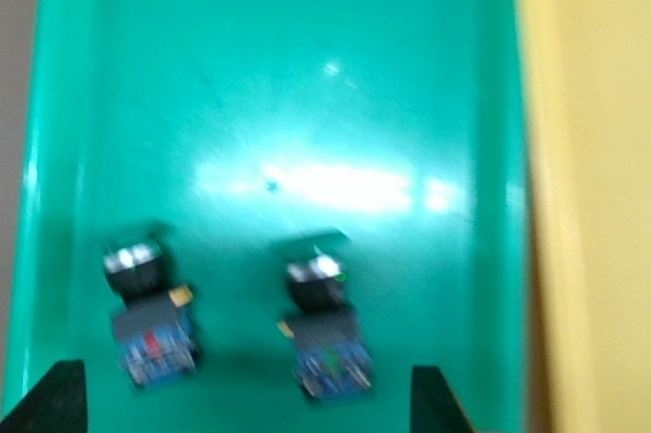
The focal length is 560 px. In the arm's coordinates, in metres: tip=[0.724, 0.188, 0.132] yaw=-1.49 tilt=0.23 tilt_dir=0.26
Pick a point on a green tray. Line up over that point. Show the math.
Green tray: at (276, 46)
Spot straight below the gripper: (278, 317)
Gap right in the image: about 0.001 m
Gap up in the image: about 0.147 m
Image right, in the arm's axes = (cos(yaw), sin(yaw)) = (cos(-1.49), sin(-1.49)) = (0.081, -0.997)
Image up, in the arm's axes = (-sin(yaw), cos(yaw)) = (0.997, 0.081)
Move = gap right * image right + gap up * image up = 0.001 * (0.081, -0.997) + 0.147 * (0.997, 0.081) = (0.147, 0.011) m
Goal = tip + move = (0.724, 0.188) + (0.147, 0.011) = (0.871, 0.199) m
Length of the move = sqrt(0.147^2 + 0.011^2) = 0.147 m
Lined up to begin with (within 0.02 m)? 0.147 >= 0.02, so no
